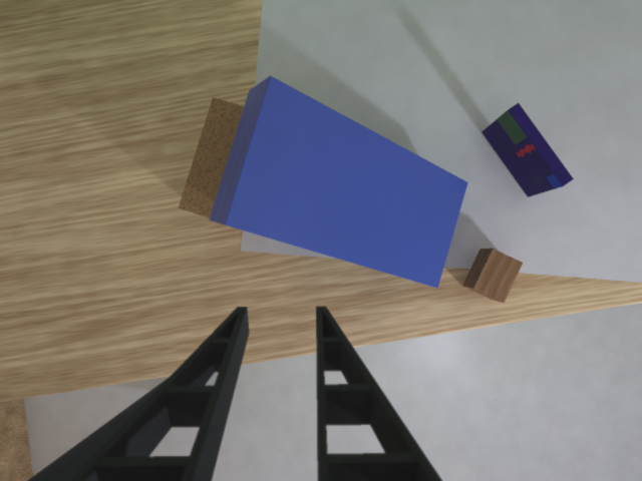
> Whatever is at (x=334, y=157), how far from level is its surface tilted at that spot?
33 deg.
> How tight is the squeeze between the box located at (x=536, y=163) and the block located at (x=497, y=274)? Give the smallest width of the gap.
7 cm.
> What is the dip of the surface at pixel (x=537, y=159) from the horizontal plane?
89 deg.
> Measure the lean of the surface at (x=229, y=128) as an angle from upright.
90 deg.
